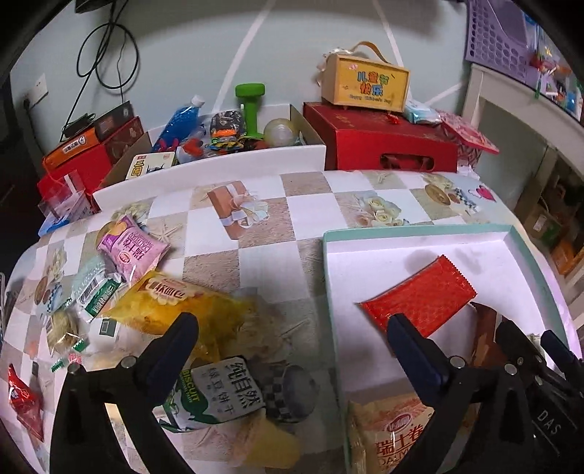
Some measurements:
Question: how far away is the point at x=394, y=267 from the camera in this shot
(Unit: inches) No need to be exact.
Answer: 8 inches

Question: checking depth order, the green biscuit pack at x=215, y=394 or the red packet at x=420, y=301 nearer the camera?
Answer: The green biscuit pack

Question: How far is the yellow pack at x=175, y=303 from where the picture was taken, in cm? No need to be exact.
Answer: 14 centimetres

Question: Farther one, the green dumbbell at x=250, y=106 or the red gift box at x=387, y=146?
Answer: The green dumbbell

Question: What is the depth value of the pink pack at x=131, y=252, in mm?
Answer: 187 millimetres

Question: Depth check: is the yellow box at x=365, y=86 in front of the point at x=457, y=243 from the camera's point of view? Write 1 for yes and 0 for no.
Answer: 0

